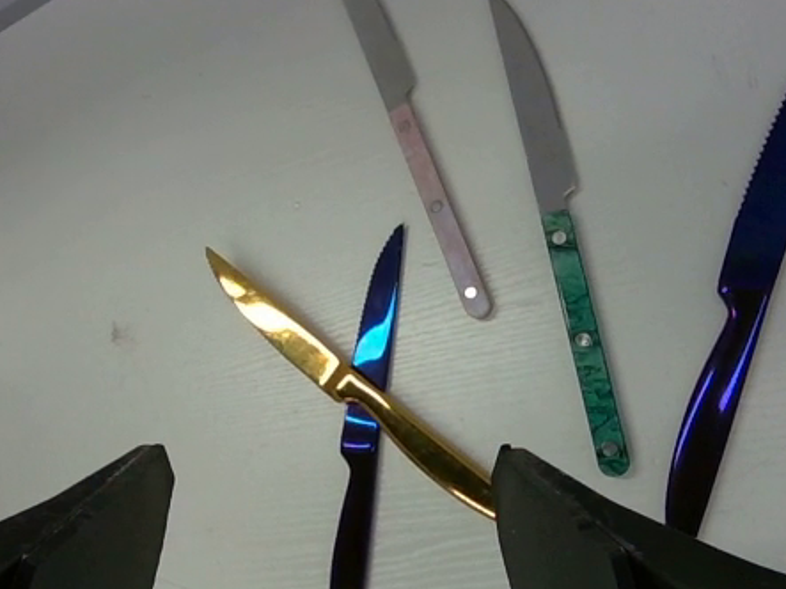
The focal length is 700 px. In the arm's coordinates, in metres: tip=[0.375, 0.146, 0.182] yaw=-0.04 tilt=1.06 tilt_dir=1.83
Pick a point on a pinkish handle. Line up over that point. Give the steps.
Pinkish handle: pixel (442, 215)
Going straight down, the gripper lands at: (527, 459)
Gap right in the image ≈ -0.034 m
Gap up in the image ≈ 0.114 m
Image right, in the arm's axes = (cos(yaw), sin(yaw)) = (cos(-0.04), sin(-0.04)) = (0.999, -0.040)
Image up, in the arm's axes = (-sin(yaw), cos(yaw)) = (0.040, 0.999)
Move = gap right · image right + gap up · image up = -0.034 · (0.999, -0.040) + 0.114 · (0.040, 0.999) = (-0.029, 0.115) m
New position = tip + move = (0.375, 0.146) + (-0.029, 0.115) = (0.346, 0.261) m
Distance to move = √((-0.029)² + 0.115²) = 0.119 m
Lined up before moving (within 0.02 m)? 0.119 ≥ 0.02, so no
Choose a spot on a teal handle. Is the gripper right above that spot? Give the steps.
Teal handle: pixel (611, 451)
Going straight down, the gripper lands at: (527, 459)
Gap right in the image ≈ 0.035 m
Gap up in the image ≈ 0.003 m
Image right, in the arm's axes = (cos(yaw), sin(yaw)) = (cos(-0.04), sin(-0.04)) = (0.999, -0.040)
Image up, in the arm's axes = (-sin(yaw), cos(yaw)) = (0.040, 0.999)
Move = gap right · image right + gap up · image up = 0.035 · (0.999, -0.040) + 0.003 · (0.040, 0.999) = (0.035, 0.002) m
New position = tip + move = (0.375, 0.146) + (0.035, 0.002) = (0.410, 0.148) m
Distance to move = √(0.035² + 0.002²) = 0.035 m
Lined up (within 0.02 m)? 0.035 ≥ 0.02, so no
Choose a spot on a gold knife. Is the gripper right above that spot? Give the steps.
Gold knife: pixel (304, 350)
Going straight down, the gripper lands at: (527, 459)
Gap right in the image ≈ -0.108 m
Gap up in the image ≈ 0.056 m
Image right, in the arm's axes = (cos(yaw), sin(yaw)) = (cos(-0.04), sin(-0.04)) = (0.999, -0.040)
Image up, in the arm's axes = (-sin(yaw), cos(yaw)) = (0.040, 0.999)
Move = gap right · image right + gap up · image up = -0.108 · (0.999, -0.040) + 0.056 · (0.040, 0.999) = (-0.106, 0.060) m
New position = tip + move = (0.375, 0.146) + (-0.106, 0.060) = (0.269, 0.206) m
Distance to move = √((-0.106)² + 0.060²) = 0.122 m
Lined up (within 0.02 m)? 0.122 ≥ 0.02, so no
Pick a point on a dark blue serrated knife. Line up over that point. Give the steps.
Dark blue serrated knife: pixel (772, 199)
Going straight down, the gripper lands at: (527, 459)
Gap right in the image ≈ 0.099 m
Gap up in the image ≈ 0.099 m
Image right, in the arm's axes = (cos(yaw), sin(yaw)) = (cos(-0.04), sin(-0.04)) = (0.999, -0.040)
Image up, in the arm's axes = (-sin(yaw), cos(yaw)) = (0.040, 0.999)
Move = gap right · image right + gap up · image up = 0.099 · (0.999, -0.040) + 0.099 · (0.040, 0.999) = (0.103, 0.095) m
New position = tip + move = (0.375, 0.146) + (0.103, 0.095) = (0.478, 0.241) m
Distance to move = √(0.103² + 0.095²) = 0.140 m
Lined up before moving (within 0.02 m)? 0.140 ≥ 0.02, so no
